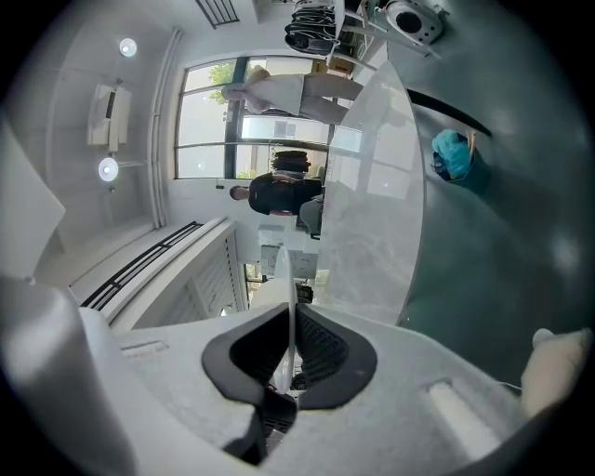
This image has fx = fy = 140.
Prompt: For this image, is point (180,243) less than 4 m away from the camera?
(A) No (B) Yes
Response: B

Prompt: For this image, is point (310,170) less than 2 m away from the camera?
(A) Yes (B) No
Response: B

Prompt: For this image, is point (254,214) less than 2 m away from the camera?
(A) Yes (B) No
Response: B

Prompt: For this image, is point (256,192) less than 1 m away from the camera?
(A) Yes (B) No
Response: B

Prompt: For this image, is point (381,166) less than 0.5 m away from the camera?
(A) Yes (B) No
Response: A

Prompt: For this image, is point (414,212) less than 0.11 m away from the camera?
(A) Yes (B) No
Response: B

